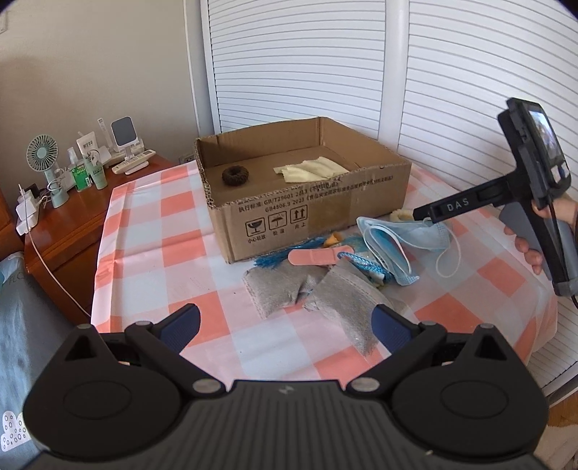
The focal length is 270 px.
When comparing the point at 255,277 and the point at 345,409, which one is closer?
the point at 345,409

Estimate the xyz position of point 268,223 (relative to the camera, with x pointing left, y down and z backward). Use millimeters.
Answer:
(18, -20, -277)

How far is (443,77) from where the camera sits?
374mm

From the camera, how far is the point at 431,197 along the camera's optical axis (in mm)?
377

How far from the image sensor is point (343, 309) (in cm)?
22.1

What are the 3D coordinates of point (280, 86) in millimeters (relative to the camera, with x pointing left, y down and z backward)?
(17, -461, -702)

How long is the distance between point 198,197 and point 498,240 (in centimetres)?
46.1

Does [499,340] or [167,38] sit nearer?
[499,340]

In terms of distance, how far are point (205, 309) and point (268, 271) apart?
7.4cm

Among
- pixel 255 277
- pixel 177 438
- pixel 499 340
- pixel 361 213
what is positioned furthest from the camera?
pixel 361 213

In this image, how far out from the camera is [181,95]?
0.884 metres

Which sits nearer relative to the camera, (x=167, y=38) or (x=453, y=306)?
(x=453, y=306)

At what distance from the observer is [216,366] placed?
8.19 inches

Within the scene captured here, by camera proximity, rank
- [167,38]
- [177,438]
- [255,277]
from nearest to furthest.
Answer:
[177,438], [255,277], [167,38]

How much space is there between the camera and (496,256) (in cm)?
27.6

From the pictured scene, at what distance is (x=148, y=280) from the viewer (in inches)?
11.03

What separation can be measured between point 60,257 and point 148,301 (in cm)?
40.1

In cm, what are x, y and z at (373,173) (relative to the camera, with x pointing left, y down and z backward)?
(-9.9, -7.9, -29.1)

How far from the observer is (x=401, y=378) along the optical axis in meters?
0.062

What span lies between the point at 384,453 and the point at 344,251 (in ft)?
0.788

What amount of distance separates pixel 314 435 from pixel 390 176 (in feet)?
1.018

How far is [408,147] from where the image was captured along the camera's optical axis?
0.515m

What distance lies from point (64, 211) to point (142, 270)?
0.484m
